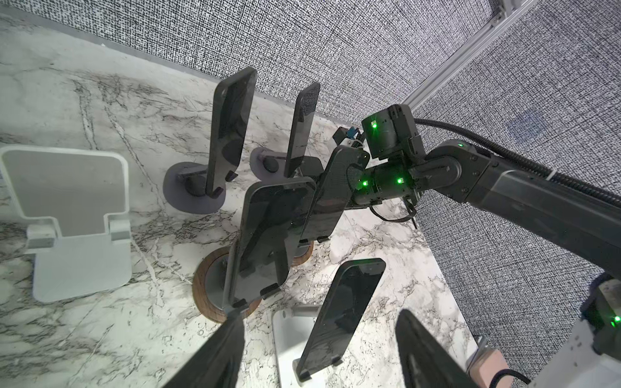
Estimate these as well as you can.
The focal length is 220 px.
In this image, the depth of pixel <406, 312> is roughly 9.3 cm.
Pixel <160, 239> lies at roughly 27.0 cm from the camera.
The camera is separated from pixel <183, 284> by 26.4 cm.
Measured point to point, pixel <183, 284> and pixel <552, 56> are 90.6 cm apart.
